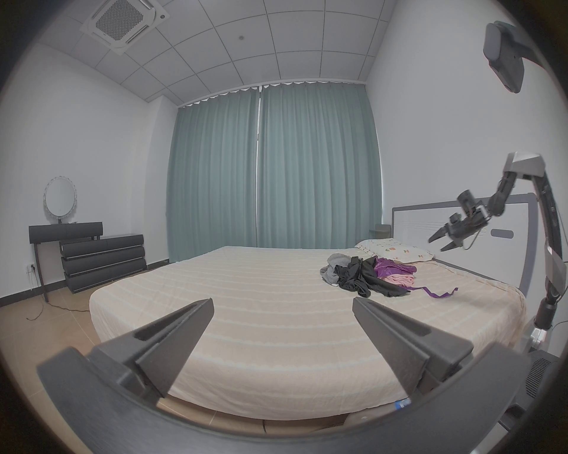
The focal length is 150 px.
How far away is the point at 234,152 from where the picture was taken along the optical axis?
1998mm

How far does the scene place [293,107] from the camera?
1865 millimetres

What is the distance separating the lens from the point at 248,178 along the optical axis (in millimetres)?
1990

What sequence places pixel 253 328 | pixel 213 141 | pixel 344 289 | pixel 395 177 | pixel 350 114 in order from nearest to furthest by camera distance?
pixel 253 328
pixel 344 289
pixel 395 177
pixel 350 114
pixel 213 141

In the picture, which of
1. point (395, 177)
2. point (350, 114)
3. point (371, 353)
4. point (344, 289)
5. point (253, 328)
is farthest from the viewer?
point (350, 114)

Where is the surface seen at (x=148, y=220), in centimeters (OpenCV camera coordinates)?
(-205.6, -8.9, 186.2)

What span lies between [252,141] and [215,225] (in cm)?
130.0

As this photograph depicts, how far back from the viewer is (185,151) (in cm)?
210.5

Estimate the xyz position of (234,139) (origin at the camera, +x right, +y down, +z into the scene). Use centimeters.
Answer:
(-71.7, -126.8, 199.0)

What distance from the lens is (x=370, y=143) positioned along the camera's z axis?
1.77 meters

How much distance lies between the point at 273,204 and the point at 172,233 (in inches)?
70.62

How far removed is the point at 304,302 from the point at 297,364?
0.950 ft

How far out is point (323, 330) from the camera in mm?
397

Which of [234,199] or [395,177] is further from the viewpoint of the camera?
[234,199]

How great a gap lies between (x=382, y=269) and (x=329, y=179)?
143.5 cm

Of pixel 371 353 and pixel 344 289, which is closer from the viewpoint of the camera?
pixel 371 353

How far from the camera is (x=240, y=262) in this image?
3.635 ft

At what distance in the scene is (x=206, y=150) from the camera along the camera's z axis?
2055mm

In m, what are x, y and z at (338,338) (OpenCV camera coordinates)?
(0.153, 0.310, 0.352)

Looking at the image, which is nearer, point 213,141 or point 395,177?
point 395,177

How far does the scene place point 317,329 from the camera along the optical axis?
0.40m

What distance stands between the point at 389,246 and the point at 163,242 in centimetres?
305.9

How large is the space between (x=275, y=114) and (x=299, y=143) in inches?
23.30
